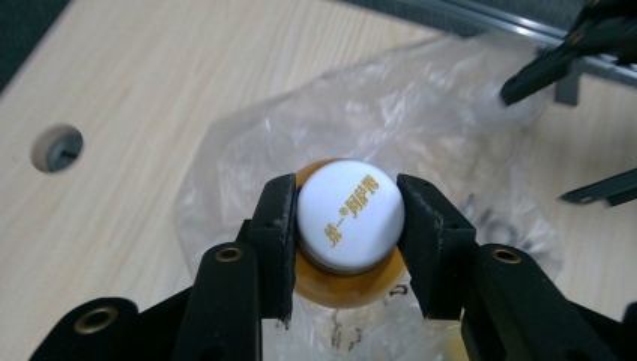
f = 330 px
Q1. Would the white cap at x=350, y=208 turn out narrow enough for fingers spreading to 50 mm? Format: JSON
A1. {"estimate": true}

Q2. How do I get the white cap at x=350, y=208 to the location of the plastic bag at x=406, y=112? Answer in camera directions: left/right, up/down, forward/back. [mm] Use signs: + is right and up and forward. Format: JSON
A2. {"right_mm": 73, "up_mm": 72, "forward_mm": 214}

